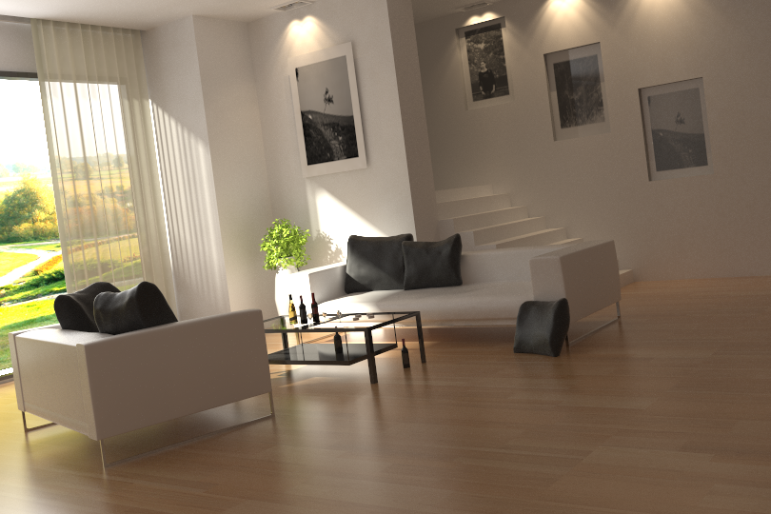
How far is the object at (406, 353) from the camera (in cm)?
684.6
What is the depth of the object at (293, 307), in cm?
713.9
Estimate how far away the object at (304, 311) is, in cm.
708.0
